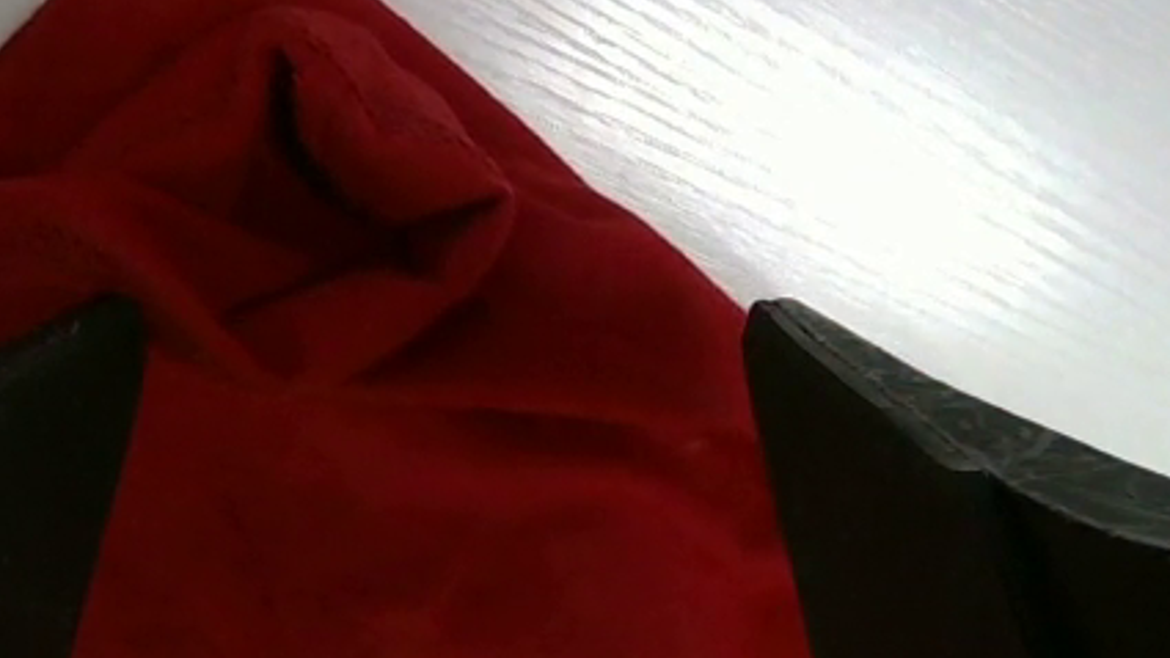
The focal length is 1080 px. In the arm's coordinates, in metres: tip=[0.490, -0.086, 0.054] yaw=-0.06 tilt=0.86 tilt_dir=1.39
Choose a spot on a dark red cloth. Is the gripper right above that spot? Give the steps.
Dark red cloth: pixel (447, 585)
Going straight down, the gripper lands at: (427, 304)
Gap right in the image ≈ 0.004 m
Gap up in the image ≈ -0.051 m
Image right, in the arm's axes = (cos(yaw), sin(yaw)) = (cos(-0.06), sin(-0.06)) = (0.998, -0.060)
Image up, in the arm's axes = (-sin(yaw), cos(yaw)) = (0.060, 0.998)
Move = gap right * image right + gap up * image up = 0.004 * (0.998, -0.060) + (-0.051) * (0.060, 0.998) = (0.001, -0.051) m
New position = tip + move = (0.490, -0.086) + (0.001, -0.051) = (0.491, -0.137) m
Length of the move = sqrt(0.001^2 + (-0.051)^2) = 0.051 m
Lined up (within 0.02 m)? 0.051 >= 0.02, so no
